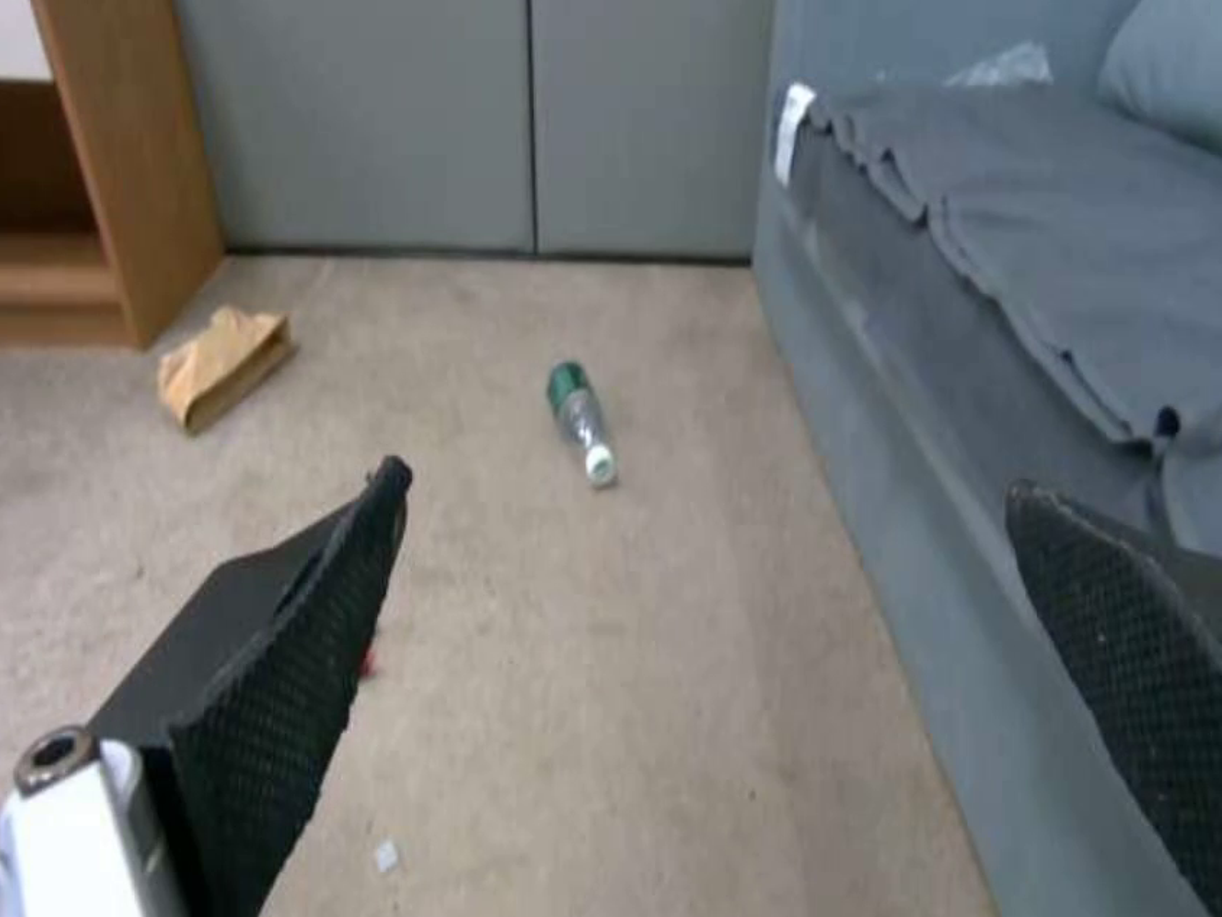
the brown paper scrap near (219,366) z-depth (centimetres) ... 87.3
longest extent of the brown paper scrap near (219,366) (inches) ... 6.6
